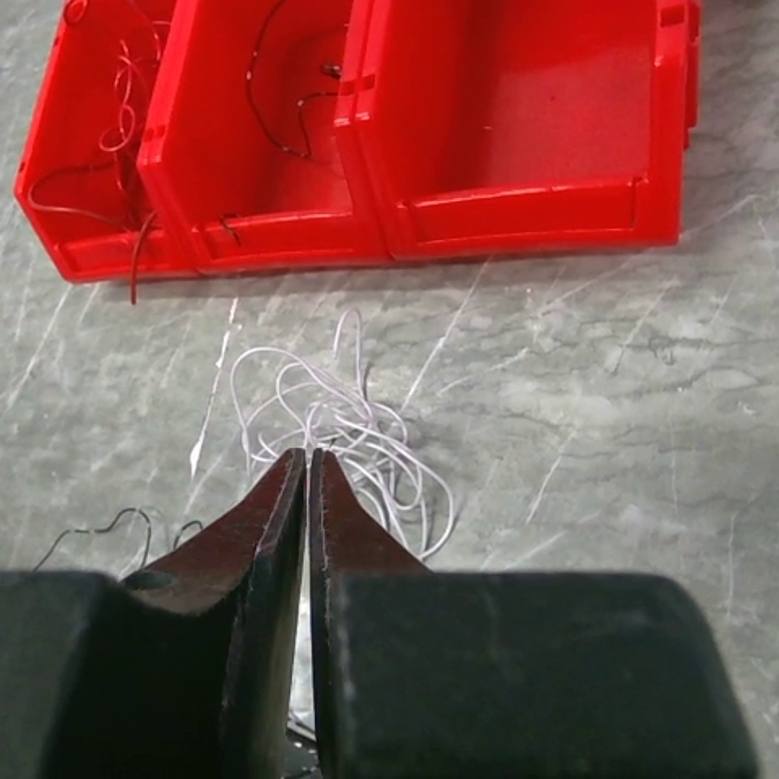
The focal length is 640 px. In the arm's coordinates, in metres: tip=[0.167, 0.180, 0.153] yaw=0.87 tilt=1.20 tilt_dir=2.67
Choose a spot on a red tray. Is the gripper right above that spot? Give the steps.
Red tray: pixel (515, 125)
Going straight down, the gripper lands at: (502, 507)
Offset right in the image ~ 0.020 m
Offset up in the image ~ 0.183 m
Image right, in the arm's axes = (cos(yaw), sin(yaw)) = (cos(0.87), sin(0.87)) = (0.645, 0.764)
Image up, in the arm's axes = (-sin(yaw), cos(yaw)) = (-0.764, 0.645)
Move = offset right * image right + offset up * image up = 0.020 * (0.645, 0.764) + 0.183 * (-0.764, 0.645) = (-0.127, 0.133) m
New position = tip + move = (0.167, 0.180) + (-0.127, 0.133) = (0.040, 0.313) m
Length of the move = sqrt((-0.127)**2 + 0.133**2) = 0.184 m
Lined up (within 0.02 m)? 0.184 >= 0.02, so no
